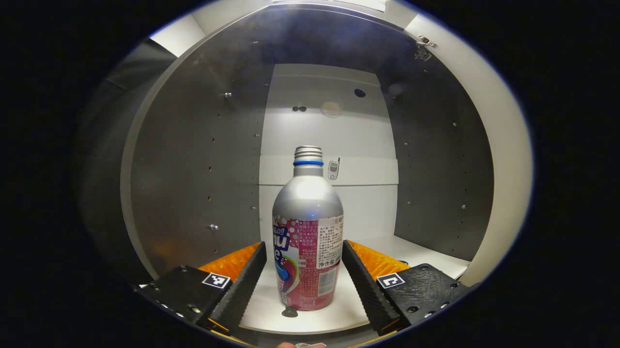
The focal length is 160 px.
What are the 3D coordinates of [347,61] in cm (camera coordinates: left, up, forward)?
(-11.9, 40.3, 34.5)

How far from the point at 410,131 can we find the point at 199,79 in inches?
15.60

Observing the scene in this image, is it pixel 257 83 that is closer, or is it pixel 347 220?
pixel 257 83

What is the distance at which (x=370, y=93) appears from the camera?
380 mm

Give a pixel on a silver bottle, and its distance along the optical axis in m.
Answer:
[308,232], 0.102 m

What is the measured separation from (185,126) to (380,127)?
0.424 m

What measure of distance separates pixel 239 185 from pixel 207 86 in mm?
157

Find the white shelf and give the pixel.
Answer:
(339,311)

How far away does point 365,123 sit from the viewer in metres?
0.371

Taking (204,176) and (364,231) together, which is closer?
(204,176)

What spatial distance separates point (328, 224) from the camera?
0.106 metres

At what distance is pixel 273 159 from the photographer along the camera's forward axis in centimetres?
33.1

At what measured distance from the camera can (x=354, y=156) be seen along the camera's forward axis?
14.15 inches

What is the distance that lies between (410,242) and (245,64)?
1.745 ft

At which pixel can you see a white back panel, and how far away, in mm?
[329, 130], 361 mm

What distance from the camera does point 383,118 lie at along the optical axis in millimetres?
378

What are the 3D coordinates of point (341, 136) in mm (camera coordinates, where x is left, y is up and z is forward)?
(-79, 109, 363)

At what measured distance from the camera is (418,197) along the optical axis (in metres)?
0.277

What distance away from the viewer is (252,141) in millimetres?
272

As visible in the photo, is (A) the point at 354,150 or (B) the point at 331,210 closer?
(B) the point at 331,210
